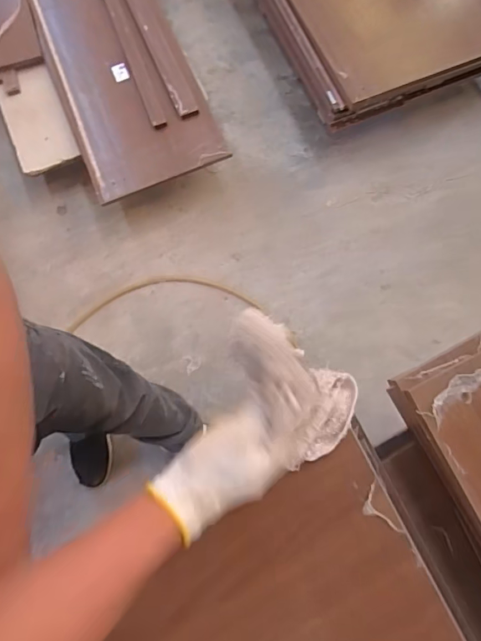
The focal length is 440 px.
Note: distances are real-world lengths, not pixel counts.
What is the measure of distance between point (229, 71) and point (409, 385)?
4.115ft

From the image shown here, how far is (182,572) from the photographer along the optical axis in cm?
48.0

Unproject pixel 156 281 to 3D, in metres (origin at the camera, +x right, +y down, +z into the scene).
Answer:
(-0.242, -0.123, 1.285)

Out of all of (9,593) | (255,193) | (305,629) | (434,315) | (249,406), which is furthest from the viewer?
(255,193)

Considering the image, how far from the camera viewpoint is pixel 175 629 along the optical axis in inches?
18.60

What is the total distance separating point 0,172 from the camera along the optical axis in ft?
4.43

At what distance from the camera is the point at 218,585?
478 mm

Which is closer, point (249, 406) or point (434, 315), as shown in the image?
point (249, 406)

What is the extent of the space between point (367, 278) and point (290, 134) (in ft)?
1.73

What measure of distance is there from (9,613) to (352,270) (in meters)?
1.12

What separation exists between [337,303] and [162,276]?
0.52 meters

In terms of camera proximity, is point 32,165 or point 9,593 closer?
point 9,593

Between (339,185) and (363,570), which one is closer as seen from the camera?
(363,570)

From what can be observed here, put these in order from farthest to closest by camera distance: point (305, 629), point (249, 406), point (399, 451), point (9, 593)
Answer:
point (399, 451), point (305, 629), point (249, 406), point (9, 593)

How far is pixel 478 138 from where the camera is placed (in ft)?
4.26

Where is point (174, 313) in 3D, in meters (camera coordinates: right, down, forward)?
(-0.187, -0.030, 1.279)

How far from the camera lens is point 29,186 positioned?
133.7cm

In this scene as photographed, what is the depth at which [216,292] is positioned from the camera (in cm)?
127.4

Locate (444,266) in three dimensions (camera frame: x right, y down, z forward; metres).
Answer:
(0.589, -0.163, 1.223)

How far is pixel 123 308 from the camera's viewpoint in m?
1.28

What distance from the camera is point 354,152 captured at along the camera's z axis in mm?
1308

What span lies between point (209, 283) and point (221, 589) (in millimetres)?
885

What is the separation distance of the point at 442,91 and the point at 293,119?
0.51 m
